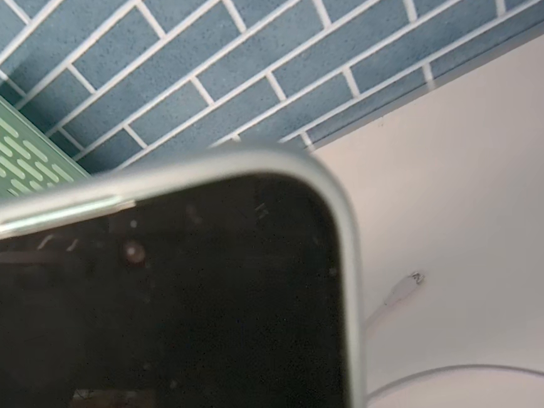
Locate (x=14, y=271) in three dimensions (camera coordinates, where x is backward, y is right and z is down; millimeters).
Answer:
(-57, -39, 9)

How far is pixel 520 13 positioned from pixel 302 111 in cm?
19.3

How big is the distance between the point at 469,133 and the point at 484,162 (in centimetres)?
3.3

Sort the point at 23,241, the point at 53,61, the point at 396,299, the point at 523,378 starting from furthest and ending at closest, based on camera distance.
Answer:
the point at 53,61
the point at 396,299
the point at 523,378
the point at 23,241

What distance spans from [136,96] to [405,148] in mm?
267

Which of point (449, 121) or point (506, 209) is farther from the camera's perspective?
point (449, 121)

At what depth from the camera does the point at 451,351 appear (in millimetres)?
319

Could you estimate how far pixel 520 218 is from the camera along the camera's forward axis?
35.9 centimetres

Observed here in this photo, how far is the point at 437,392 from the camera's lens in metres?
0.31

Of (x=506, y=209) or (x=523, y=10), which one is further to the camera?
(x=523, y=10)

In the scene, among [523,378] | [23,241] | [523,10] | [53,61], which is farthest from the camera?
[523,10]

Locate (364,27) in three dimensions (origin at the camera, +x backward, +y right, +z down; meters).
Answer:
(-0.446, 0.077, -0.145)

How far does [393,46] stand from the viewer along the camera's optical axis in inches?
18.29

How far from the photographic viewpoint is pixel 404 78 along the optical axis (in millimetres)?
489

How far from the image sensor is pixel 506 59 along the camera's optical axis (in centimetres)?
44.7

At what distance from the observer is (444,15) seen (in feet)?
1.48

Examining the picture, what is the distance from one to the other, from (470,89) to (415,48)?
63mm

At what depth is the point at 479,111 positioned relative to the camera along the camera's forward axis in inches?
16.86

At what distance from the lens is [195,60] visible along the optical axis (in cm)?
43.4

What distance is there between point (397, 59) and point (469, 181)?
14.3cm

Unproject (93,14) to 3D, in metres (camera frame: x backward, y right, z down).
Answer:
(-0.385, -0.162, -0.159)

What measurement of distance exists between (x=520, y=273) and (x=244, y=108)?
0.930 ft

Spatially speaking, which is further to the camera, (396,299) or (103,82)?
(103,82)
